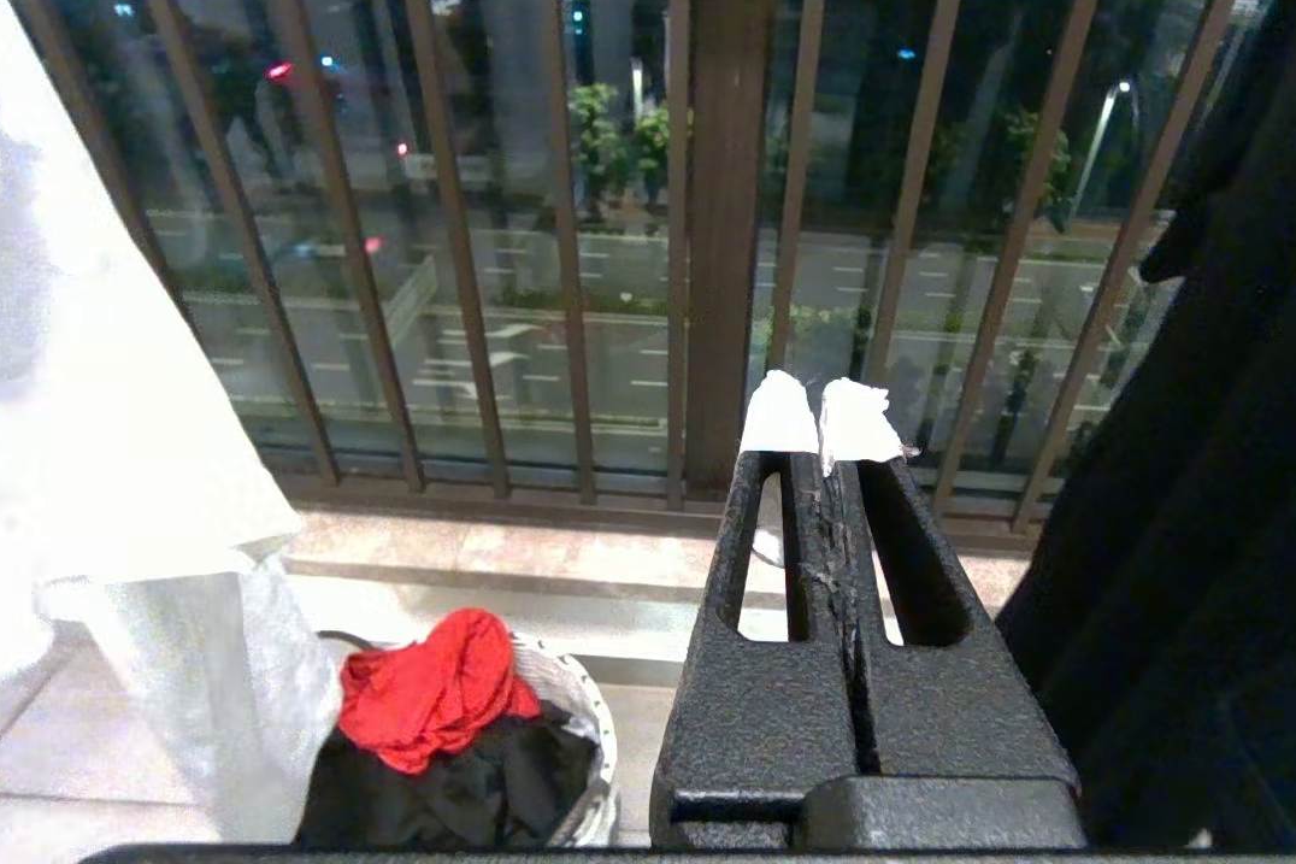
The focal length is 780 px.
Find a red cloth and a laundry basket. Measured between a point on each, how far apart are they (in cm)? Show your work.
Red cloth: pixel (431, 688), depth: about 84.0 cm
Laundry basket: pixel (582, 720), depth: about 84.3 cm
Gap in the image plane: about 16.6 cm
Depth gap = 84.3 - 84.0 = 0.3 cm
Straight-line distance = sqrt(gap in the image plane^2 + depth gap^2) = sqrt(16.6^2 + 0.3^2) = 16.6 cm
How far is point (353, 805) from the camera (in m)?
0.787
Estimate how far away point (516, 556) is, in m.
1.064
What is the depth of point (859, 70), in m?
0.755
